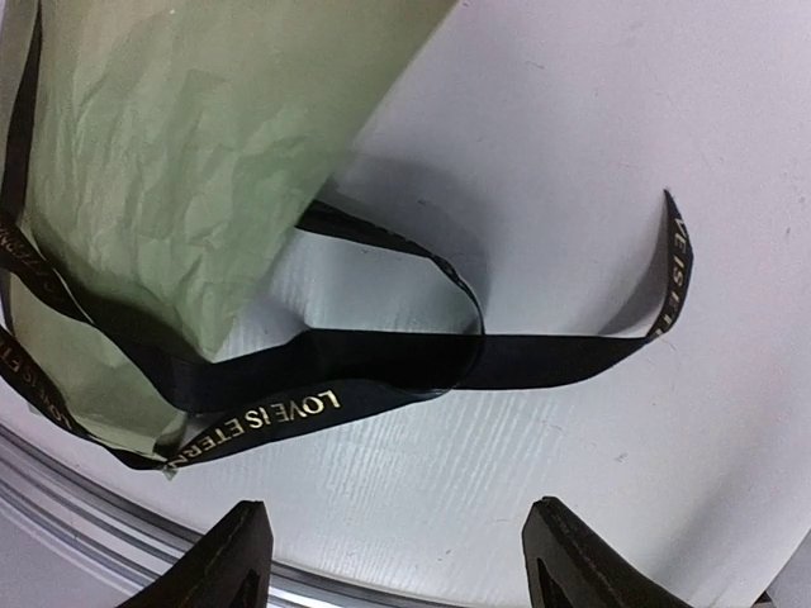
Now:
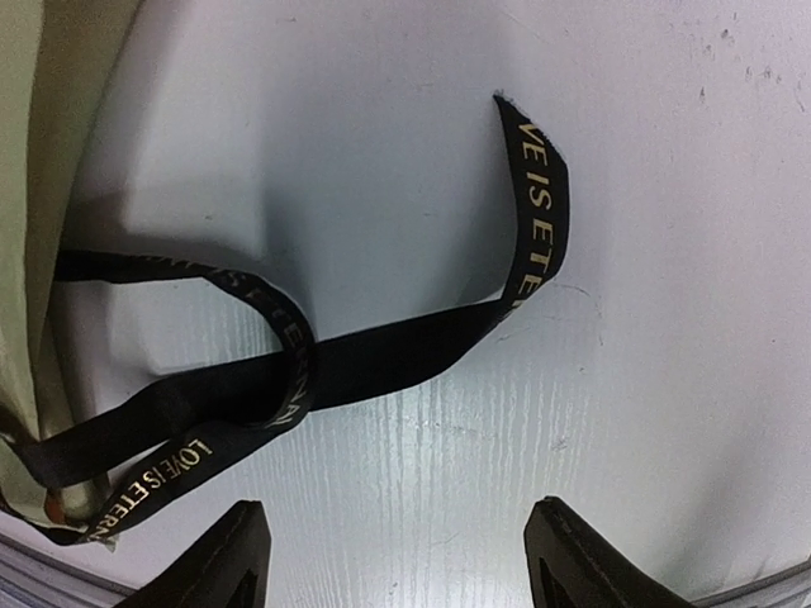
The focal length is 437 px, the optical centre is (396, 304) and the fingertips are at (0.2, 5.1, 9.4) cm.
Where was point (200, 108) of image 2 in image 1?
[441, 107]
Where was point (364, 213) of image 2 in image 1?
[551, 245]
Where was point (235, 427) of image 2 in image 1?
[383, 388]
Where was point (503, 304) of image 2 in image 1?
[639, 343]
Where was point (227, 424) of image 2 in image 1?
[376, 385]
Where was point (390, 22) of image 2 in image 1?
[611, 105]
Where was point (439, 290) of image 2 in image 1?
[586, 320]
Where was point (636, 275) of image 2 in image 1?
[709, 347]
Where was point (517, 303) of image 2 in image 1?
[644, 345]
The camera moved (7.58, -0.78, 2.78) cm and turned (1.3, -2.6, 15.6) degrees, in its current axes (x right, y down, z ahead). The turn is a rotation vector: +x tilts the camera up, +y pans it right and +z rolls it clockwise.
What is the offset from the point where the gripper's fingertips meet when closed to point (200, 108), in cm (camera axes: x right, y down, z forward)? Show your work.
In image 1: (441, 107)
Lens distortion: too large to triangulate
Depth ≈ 14.0 cm
Right of the camera ≈ -7.3 cm
Down from the camera ≈ -7.3 cm
Offset = (right, down, depth) - fingertips = (-7.3, -7.3, 14.0) - (0.2, 5.1, 9.4) = (-7.5, -12.4, 4.6) cm
Between the fingers? no
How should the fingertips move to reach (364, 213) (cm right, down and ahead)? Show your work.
In image 1: (551, 245)
Lens distortion: small
With the camera's turn undone = (551, 245) rotated by (-1.3, 2.6, -15.6) degrees = (552, 211)
Shift in x = 552 - 364 = 188 px
Pixels from centre = 552 - 396 = 156 px
Depth = (focal length · move right - pixels from centre · move ahead) / shift = (437 · 7.58 - 156 · 2.78) / 188 = (3312.46 - 433.68) / 188 = 2878.78 / 188 = 15.3 cm
Right of the camera = (x - centre x) · depth / focal length = (364 - 396) · 15.3 / 437 = -1.1 cm
Down from the camera = (y - centre y) · depth / focal length = (213 - 304) · 15.3 / 437 = -3.2 cm
Offset = (right, down, depth) - fingertips = (-1.1, -3.2, 15.3) - (0.2, 5.1, 9.4) = (-1.3, -8.3, 5.9) cm
Between the fingers? no
